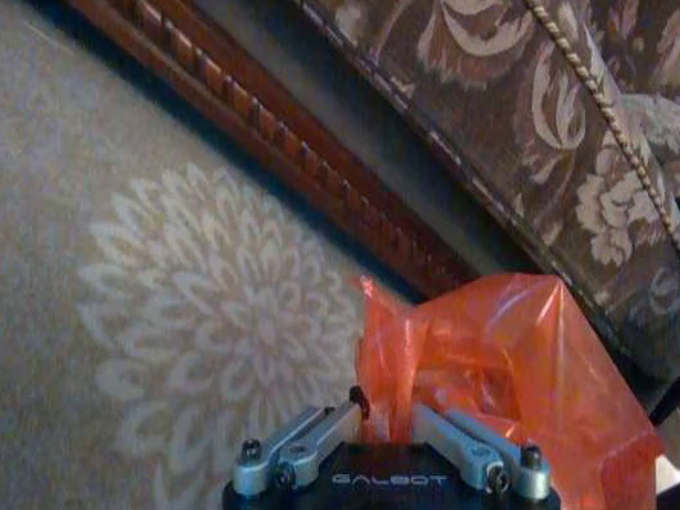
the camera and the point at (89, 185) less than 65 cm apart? Yes
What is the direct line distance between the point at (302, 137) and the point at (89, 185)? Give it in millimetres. 267 mm
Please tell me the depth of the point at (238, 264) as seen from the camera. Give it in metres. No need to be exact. 0.58 m
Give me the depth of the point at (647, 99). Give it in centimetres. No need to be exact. 112 cm
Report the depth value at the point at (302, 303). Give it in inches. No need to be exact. 25 in
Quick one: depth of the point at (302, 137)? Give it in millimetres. 596 mm
